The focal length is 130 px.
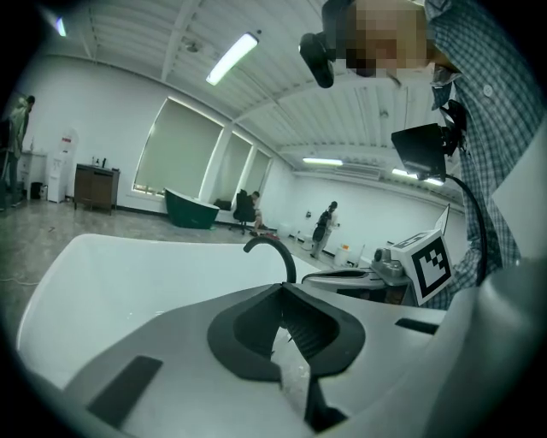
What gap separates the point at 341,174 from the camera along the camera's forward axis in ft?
11.69

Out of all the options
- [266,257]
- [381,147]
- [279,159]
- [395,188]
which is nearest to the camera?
[266,257]

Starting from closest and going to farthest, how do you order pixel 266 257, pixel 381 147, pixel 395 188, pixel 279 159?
1. pixel 266 257
2. pixel 381 147
3. pixel 395 188
4. pixel 279 159

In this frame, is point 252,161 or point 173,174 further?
point 252,161

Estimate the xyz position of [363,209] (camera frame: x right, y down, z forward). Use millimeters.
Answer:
(2622, -294, 3502)

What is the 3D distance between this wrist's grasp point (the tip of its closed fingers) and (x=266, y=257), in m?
1.04

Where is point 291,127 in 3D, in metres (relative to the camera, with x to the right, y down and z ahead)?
(0.345, -2.168, 2.669)

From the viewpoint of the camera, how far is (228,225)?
3.60 m

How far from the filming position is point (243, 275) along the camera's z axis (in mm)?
887

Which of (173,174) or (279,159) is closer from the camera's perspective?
(173,174)

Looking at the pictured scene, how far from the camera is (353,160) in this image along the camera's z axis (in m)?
3.06

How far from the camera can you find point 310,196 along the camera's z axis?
15.079 feet

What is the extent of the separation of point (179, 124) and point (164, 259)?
3.20m

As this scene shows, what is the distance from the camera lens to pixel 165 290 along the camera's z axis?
47.0 centimetres

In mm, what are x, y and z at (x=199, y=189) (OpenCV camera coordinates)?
(-1990, -754, 2987)

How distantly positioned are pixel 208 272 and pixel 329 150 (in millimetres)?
3368

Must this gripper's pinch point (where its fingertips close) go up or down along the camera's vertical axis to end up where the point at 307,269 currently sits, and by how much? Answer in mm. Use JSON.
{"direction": "down", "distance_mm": 366}

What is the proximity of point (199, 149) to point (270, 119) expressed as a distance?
1835 mm

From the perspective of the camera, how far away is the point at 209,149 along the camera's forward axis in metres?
2.81

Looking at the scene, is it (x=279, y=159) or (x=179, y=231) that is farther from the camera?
(x=279, y=159)

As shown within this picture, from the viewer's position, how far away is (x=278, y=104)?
181.6cm

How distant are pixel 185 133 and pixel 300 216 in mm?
4325

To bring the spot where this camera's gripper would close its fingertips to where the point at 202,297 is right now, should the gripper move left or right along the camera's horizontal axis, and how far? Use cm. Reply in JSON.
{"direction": "left", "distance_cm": 44.1}

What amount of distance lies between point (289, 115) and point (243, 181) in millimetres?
2182

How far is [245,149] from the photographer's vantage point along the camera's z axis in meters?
3.44

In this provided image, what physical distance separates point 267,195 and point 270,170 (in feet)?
2.75

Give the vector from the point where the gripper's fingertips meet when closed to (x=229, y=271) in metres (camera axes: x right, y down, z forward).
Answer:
(-0.326, 0.299, 0.689)
